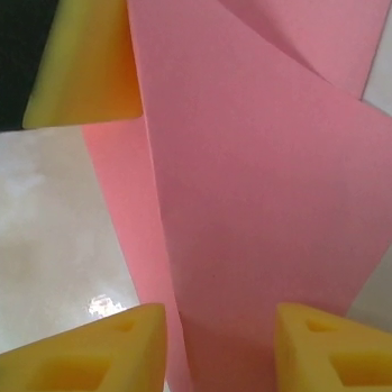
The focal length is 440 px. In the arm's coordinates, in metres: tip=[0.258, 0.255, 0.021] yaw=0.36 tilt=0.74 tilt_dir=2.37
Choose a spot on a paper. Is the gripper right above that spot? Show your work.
Paper: at (275, 175)
Going straight down, the gripper lands at: (232, 320)
Gap right in the picture ≈ 0.011 m
Gap up in the picture ≈ 0.032 m
Picture right, in the arm's axes = (cos(yaw), sin(yaw)) = (cos(0.36), sin(0.36)) = (0.936, 0.352)
Picture up, in the arm's axes = (-sin(yaw), cos(yaw)) = (-0.352, 0.936)
Move = gap right × picture right + gap up × picture up = 0.011 × (0.936, 0.352) + 0.032 × (-0.352, 0.936) = (-0.001, 0.034) m
Target = tip + move = (0.258, 0.255) + (-0.001, 0.034) = (0.257, 0.289) m
Distance to move = √((-0.001)² + 0.034²) = 0.034 m
Lined up (within 0.02 m)? 0.034 ≥ 0.02, so no
